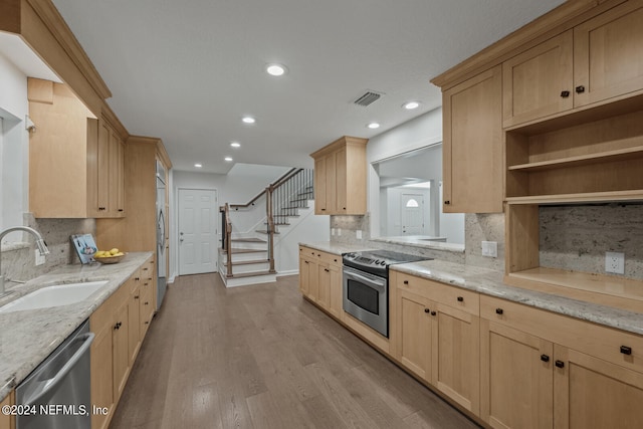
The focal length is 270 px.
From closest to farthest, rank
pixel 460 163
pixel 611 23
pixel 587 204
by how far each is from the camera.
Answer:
pixel 611 23
pixel 587 204
pixel 460 163

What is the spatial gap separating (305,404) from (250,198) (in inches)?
234

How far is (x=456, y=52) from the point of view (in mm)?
1865

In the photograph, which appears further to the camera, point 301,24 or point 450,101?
point 450,101

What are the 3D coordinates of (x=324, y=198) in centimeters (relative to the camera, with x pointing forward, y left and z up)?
(448, -4, 27)

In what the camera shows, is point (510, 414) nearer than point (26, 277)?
Yes

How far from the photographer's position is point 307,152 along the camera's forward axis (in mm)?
4652

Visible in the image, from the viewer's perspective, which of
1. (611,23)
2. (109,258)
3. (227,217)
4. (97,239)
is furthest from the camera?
(227,217)

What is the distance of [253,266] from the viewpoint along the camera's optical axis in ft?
18.6

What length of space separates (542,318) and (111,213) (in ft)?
12.8

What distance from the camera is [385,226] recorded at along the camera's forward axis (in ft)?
22.1

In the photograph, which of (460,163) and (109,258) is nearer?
(460,163)

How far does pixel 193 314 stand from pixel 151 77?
3086 millimetres

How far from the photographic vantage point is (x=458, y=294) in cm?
187

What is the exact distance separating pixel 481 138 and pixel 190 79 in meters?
2.33

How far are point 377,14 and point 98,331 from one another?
2425mm

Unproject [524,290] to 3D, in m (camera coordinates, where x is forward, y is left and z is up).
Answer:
(1.62, -1.23, -0.46)

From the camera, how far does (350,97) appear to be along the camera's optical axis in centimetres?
255

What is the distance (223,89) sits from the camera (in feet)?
7.76

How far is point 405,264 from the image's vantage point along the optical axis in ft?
8.30

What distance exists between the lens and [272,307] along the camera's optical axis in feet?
13.5

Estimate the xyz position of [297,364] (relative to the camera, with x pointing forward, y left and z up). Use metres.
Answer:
(2.57, 0.23, -1.44)

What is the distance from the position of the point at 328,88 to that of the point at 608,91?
5.87 ft
